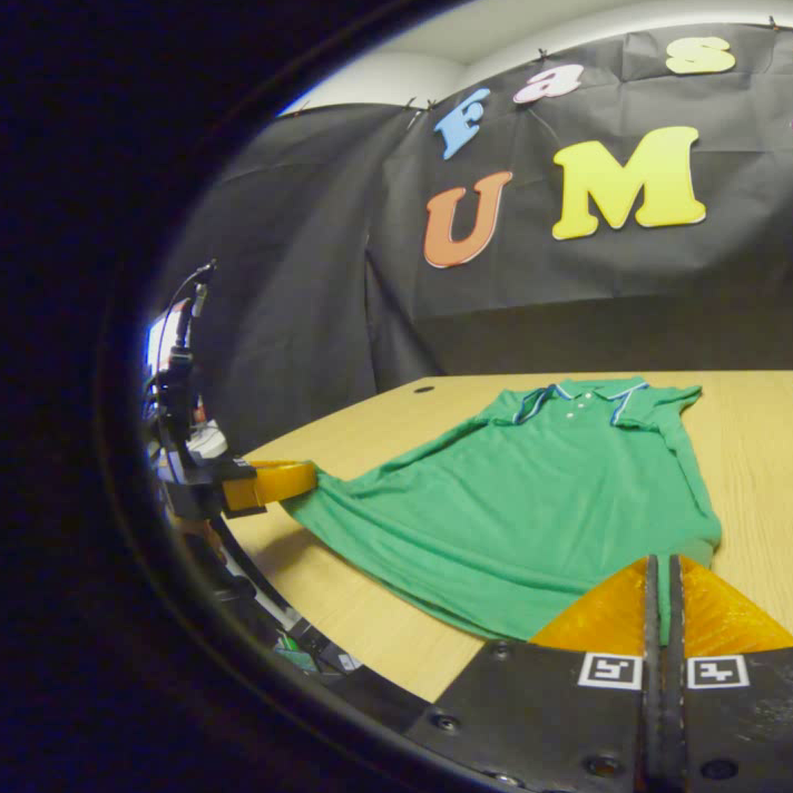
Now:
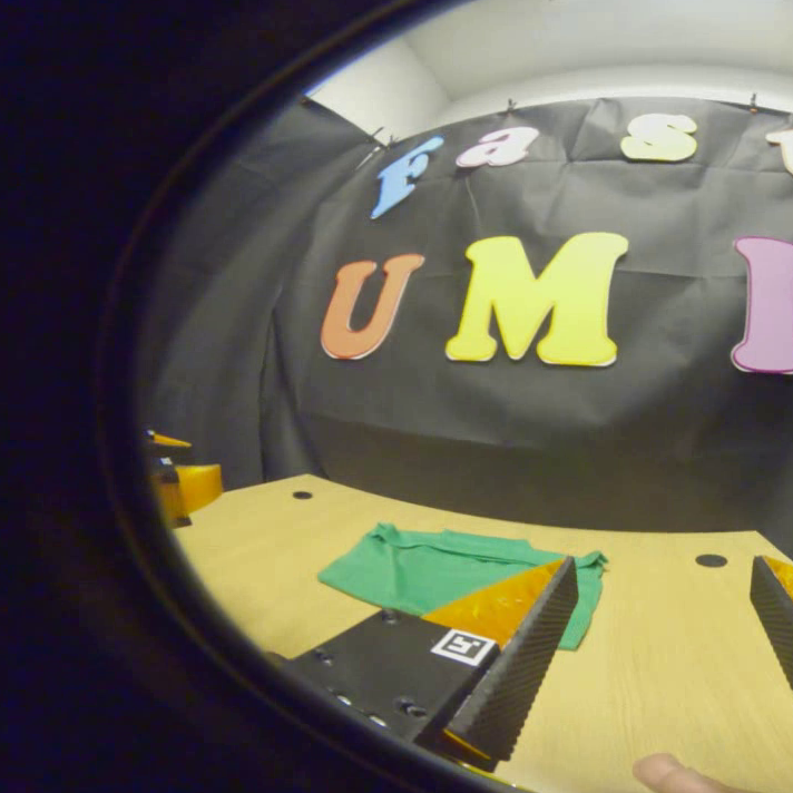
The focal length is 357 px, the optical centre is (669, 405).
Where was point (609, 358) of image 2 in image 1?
[700, 215]
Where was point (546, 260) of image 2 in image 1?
[628, 152]
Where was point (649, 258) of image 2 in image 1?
[719, 141]
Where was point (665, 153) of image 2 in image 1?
[708, 66]
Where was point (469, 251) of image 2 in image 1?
[556, 158]
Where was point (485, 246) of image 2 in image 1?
[569, 152]
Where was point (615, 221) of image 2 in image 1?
[681, 118]
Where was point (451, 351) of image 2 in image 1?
[557, 233]
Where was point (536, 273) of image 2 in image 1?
[622, 163]
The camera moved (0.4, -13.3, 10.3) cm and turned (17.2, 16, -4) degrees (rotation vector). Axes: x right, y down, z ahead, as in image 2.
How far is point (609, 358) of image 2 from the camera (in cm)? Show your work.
Same point in image 1: (700, 215)
Lens distortion: too large to triangulate
Depth: about 63.5 cm
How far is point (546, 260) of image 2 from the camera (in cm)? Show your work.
Same point in image 1: (628, 152)
Lens distortion: too large to triangulate
Depth: about 64.7 cm
